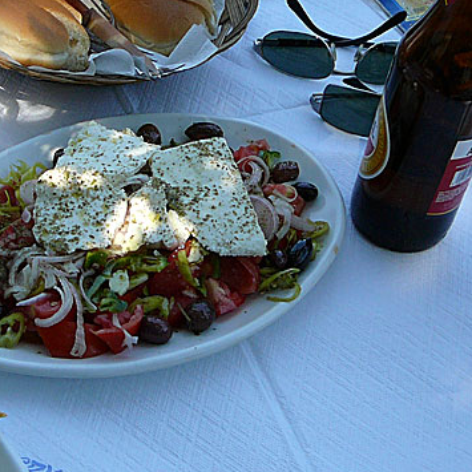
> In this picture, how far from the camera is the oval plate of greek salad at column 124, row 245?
87.9 cm
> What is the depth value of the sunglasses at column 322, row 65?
107.7 cm
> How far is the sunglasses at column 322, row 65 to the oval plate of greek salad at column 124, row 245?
29.1 cm
